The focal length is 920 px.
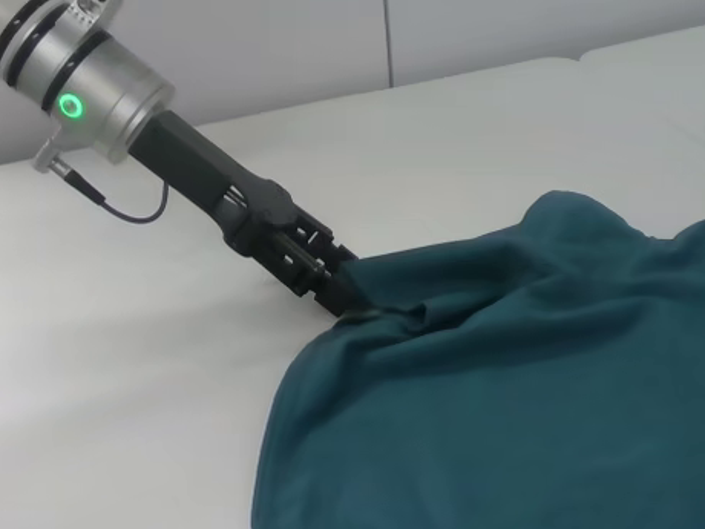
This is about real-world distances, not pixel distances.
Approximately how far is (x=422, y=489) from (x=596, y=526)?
78mm

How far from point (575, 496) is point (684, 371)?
9.5cm

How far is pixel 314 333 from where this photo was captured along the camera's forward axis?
54.5 centimetres

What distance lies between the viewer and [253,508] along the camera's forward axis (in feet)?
1.407

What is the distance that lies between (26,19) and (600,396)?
1.125 ft

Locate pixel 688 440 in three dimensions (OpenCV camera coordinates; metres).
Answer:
(0.153, 0.080, 0.423)

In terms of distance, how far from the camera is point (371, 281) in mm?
560

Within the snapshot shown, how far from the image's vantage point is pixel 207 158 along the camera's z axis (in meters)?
0.512

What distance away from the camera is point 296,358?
0.515m

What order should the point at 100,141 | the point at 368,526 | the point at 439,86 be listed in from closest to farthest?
the point at 368,526, the point at 100,141, the point at 439,86

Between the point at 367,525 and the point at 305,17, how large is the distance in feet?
1.738

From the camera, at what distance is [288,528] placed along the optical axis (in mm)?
416

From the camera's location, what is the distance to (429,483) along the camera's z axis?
16.76 inches

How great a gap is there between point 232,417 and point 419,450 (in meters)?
0.107

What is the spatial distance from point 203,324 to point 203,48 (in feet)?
1.096

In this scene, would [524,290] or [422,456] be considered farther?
[524,290]

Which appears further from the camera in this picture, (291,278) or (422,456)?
(291,278)

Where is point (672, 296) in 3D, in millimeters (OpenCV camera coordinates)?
(174, 18, 505)

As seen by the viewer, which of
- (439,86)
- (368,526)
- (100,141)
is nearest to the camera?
(368,526)

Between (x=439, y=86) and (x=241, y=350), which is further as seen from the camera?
(x=439, y=86)

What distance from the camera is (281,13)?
0.813m

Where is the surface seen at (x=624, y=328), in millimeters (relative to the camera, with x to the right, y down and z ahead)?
(143, 34, 486)

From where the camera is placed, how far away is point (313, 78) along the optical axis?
2.797ft
